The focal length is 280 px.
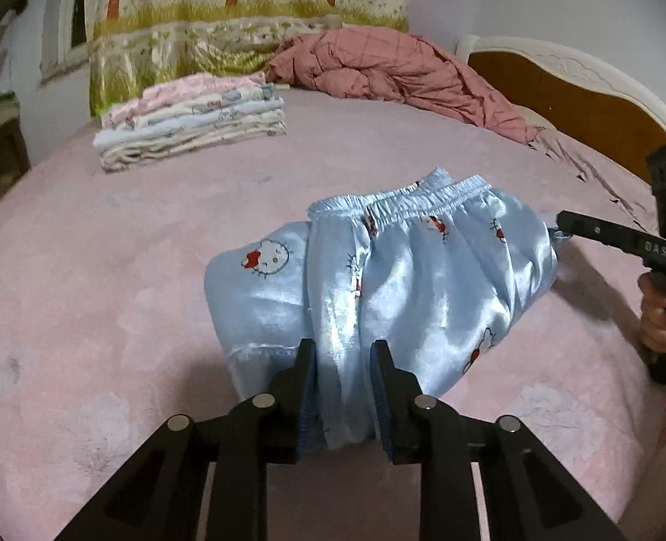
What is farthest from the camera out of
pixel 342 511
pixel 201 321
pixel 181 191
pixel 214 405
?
pixel 181 191

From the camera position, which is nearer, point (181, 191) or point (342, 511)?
point (342, 511)

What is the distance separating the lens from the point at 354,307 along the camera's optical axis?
123 mm

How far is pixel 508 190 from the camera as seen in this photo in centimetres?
37.4

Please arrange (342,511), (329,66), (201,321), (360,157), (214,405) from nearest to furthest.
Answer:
(342,511), (214,405), (201,321), (360,157), (329,66)

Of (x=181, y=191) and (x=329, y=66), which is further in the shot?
(x=329, y=66)

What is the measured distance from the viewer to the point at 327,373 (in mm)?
104

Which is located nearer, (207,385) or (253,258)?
(207,385)

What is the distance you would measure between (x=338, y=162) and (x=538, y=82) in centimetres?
133.8

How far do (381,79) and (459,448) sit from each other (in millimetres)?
1071

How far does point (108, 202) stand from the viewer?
9.91 inches

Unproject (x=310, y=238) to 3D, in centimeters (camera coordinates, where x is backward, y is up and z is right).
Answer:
(-15.4, 1.7, -1.2)

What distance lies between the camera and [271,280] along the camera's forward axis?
0.142 metres

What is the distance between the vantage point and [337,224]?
15.9cm

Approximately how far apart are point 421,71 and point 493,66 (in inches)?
27.52

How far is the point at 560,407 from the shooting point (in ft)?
0.393

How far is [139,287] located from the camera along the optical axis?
6.59 inches

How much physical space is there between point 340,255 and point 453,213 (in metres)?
0.090

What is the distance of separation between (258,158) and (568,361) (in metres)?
0.406

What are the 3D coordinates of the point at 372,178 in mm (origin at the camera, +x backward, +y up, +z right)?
(-331, 112, 48)

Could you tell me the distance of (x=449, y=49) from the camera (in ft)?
3.889

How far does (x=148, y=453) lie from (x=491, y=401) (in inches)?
6.22

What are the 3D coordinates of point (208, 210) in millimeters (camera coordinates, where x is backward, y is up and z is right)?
(-247, 57, -119)
